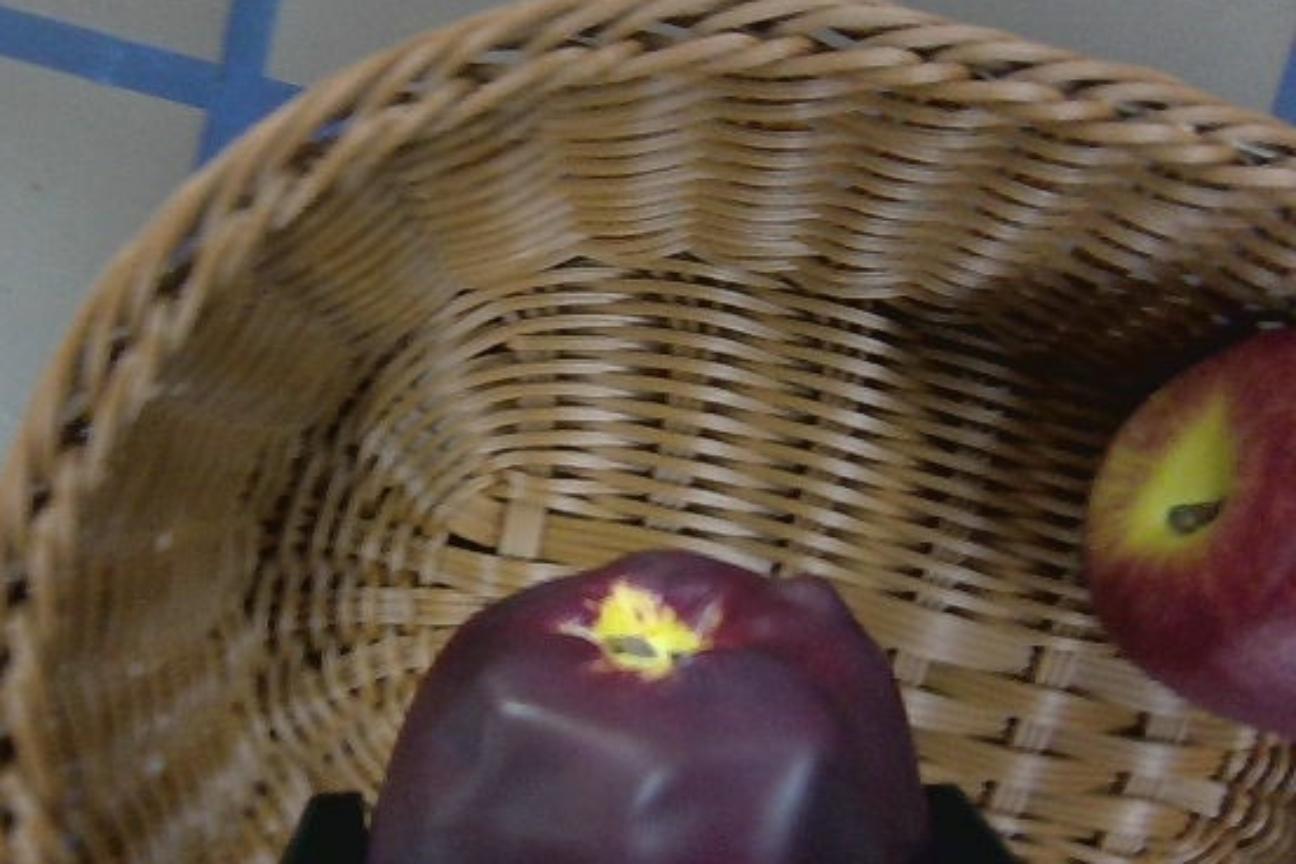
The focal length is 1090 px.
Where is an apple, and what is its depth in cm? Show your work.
Pixel: (1189, 550)
Edge pixels: (1190, 369), (1190, 700)
Apparent size = 700 − 369 = 331 px
Physical size ≈ 6.5 cm
Distance = focal length × physical size ÷ apparent size = 1090 × 6.5 ÷ 331 = 21.4 cm
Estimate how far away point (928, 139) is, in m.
0.194
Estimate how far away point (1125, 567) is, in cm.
21.7
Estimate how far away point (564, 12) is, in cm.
17.6
